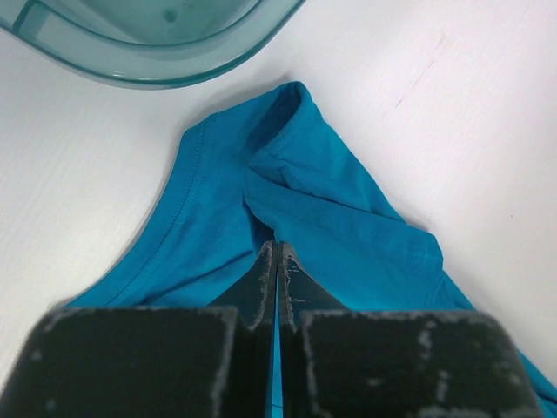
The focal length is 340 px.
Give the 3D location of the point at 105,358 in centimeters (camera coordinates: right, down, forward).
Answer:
(-1.5, 1.3, 2.8)

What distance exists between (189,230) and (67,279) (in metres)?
0.089

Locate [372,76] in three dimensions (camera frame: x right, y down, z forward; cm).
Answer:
(7.1, -10.3, 24.4)

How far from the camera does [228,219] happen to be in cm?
23.6

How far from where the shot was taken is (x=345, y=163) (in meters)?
0.244

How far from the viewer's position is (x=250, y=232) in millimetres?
239

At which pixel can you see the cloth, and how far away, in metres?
(348,219), 0.249 metres

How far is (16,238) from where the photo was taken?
21.3 centimetres

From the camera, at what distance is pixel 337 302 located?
0.269 ft

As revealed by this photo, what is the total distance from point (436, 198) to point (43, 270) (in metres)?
0.298

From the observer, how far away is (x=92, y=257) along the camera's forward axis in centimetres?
22.5

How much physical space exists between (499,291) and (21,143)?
397 mm

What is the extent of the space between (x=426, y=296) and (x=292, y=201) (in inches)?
5.52

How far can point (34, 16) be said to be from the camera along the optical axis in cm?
12.9

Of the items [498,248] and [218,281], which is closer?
[218,281]

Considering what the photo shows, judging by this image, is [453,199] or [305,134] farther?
[453,199]

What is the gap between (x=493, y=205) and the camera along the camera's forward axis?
0.282 meters

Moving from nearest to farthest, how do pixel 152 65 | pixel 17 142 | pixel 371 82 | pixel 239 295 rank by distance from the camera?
pixel 239 295
pixel 152 65
pixel 17 142
pixel 371 82
